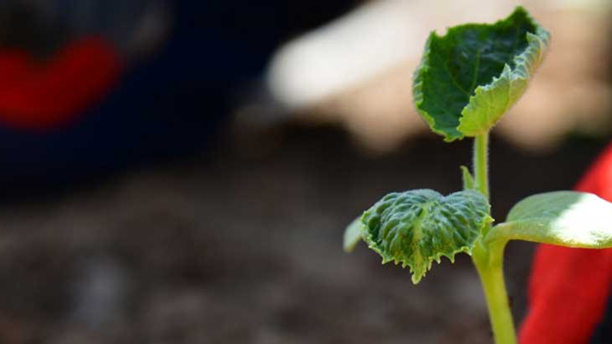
What's the length of the vector from the seedling near x=465, y=218 to the surface at x=507, y=92?
4 centimetres

Looking at this photo, what's the depth of the green leaf near x=571, y=223?
41 centimetres

What's the camera's distance to the surface at x=507, y=92?
41 centimetres

what depth is the seedling at
40 centimetres

Compared with the surface at x=587, y=230, is the surface at x=590, y=321 farther from the camera? Reply YES or NO.
YES

How far into the scene is the small curled leaf near x=476, y=74, counting from the camera?
44 centimetres

Tell me the distance from the viewpoint to the surface at x=515, y=27.
44 centimetres

